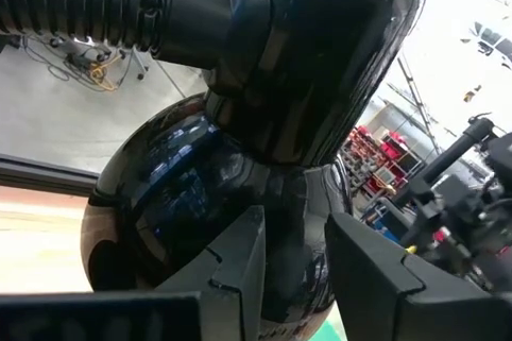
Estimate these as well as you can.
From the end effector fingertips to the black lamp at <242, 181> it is 23 mm.
